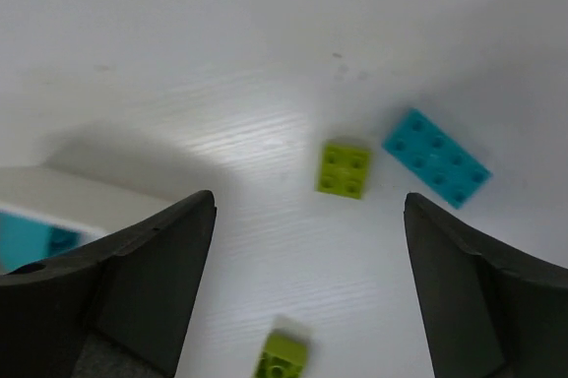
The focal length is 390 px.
Q: If a person described the cyan brick located at (437, 157) as being to the left of the green brick located at (344, 169) here, did they make an error?
A: yes
Q: Stitching this image onto the left end of a panorama, would the cyan brick located at (437, 157) sit nearer the stitch line than the far edge?
A: yes
